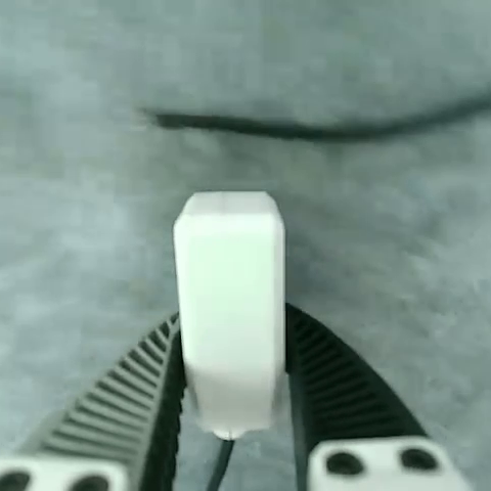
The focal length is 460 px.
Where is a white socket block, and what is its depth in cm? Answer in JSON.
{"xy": [227, 232], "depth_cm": 9.6}
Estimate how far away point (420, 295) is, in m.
0.131
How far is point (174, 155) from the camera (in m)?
0.117
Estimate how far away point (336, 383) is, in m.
0.095
